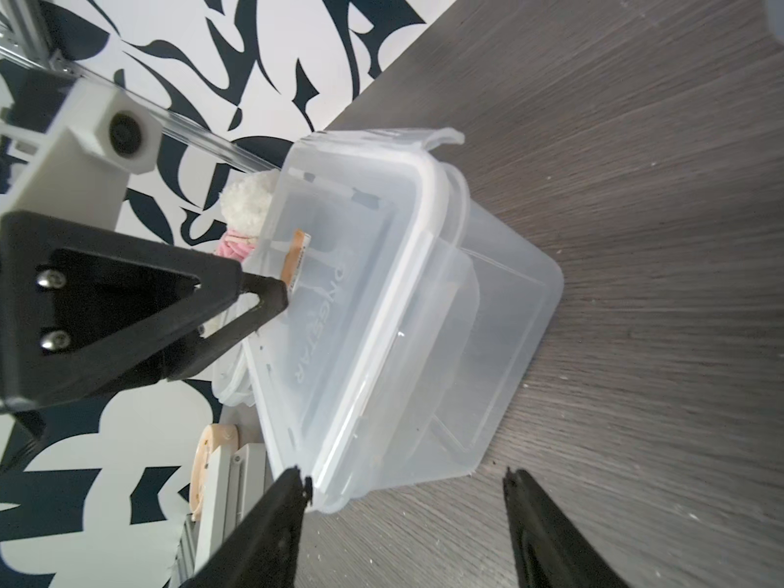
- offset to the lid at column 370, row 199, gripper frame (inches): left: 0.8 / up: 2.4 / forward: 3.0
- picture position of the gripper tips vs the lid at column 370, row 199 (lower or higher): lower
